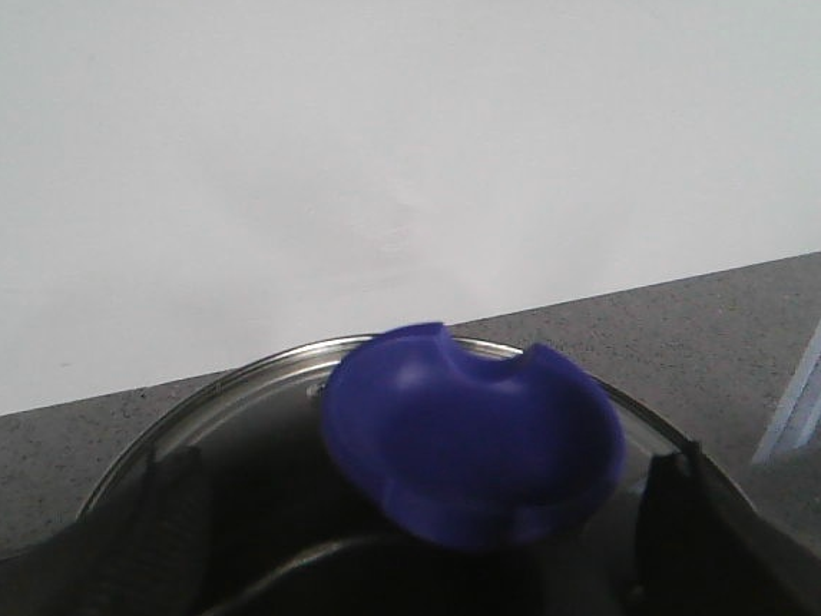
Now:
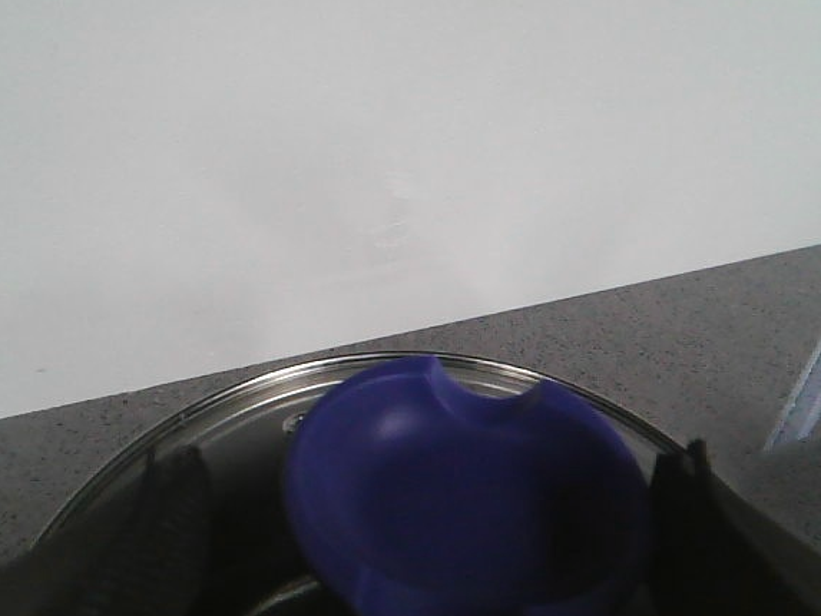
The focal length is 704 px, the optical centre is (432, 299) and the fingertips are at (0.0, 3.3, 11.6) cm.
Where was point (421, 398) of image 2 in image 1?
[431, 358]
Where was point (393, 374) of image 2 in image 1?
[408, 336]
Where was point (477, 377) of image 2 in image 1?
[479, 349]
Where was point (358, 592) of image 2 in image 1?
[385, 496]
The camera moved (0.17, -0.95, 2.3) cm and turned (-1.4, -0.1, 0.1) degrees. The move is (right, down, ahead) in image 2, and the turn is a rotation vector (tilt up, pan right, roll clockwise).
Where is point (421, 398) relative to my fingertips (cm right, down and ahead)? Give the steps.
Same point in image 1: (431, 358)
Lens distortion: small
With the camera's turn undone = (431, 358) rotated by (1.4, 0.1, -0.1) degrees = (432, 341)
Parallax in y = 341 - 398 = -57 px
Pixels from centre = 341 - 299 = 42 px
Depth = (focal length × move down - pixels from centre × move ahead) / parallax = (704 × (-0.95) - 42 × 2.3) / (-57) = (-668.8 - 96.6) / (-57) = -765.4 / (-57) = 13.4 cm
Right of the camera = (x - centre x) × depth / focal length = (421 - 432) × 13.4 / 704 = -0.2 cm
Down from the camera = (y - centre y) × depth / focal length = (398 - 299) × 13.4 / 704 = 1.9 cm
Offset = (right, down, depth) - fingertips = (-0.2, 1.9, 13.4) - (0.0, 3.3, 11.6) = (-0.2, -1.4, 1.8) cm
Would closing now pinch that exact spot? no
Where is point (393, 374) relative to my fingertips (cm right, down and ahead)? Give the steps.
Same point in image 1: (408, 336)
Lens distortion: small
With the camera's turn undone = (408, 336) rotated by (1.4, 0.1, -0.1) degrees = (409, 319)
Parallax in y = 319 - 374 = -55 px
Pixels from centre = 319 - 299 = 20 px
Depth = (focal length × move down - pixels from centre × move ahead) / parallax = (704 × (-0.95) - 20 × 2.3) / (-55) = (-668.8 - 46) / (-55) = -714.8 / (-55) = 13.0 cm
Right of the camera = (x - centre x) × depth / focal length = (393 - 432) × 13.0 / 704 = -0.7 cm
Down from the camera = (y - centre y) × depth / focal length = (374 - 299) × 13.0 / 704 = 1.4 cm
Offset = (right, down, depth) - fingertips = (-0.7, 1.4, 13.0) - (0.0, 3.3, 11.6) = (-0.7, -1.9, 1.4) cm
Would closing now pinch that exact spot? no
